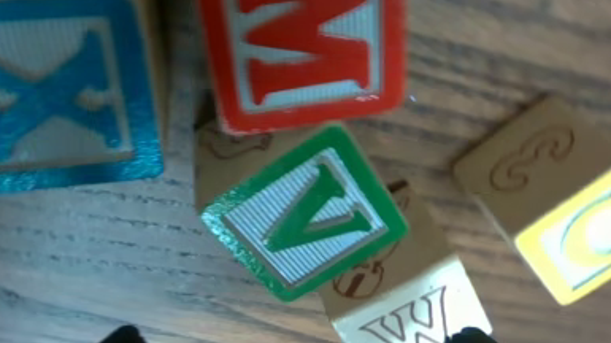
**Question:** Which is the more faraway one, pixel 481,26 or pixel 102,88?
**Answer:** pixel 481,26

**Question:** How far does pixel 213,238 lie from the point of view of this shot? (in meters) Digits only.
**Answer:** 0.131

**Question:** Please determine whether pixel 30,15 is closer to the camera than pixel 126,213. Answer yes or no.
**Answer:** Yes.

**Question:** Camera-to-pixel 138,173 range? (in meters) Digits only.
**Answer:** 0.082

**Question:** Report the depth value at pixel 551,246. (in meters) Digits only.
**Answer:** 0.110

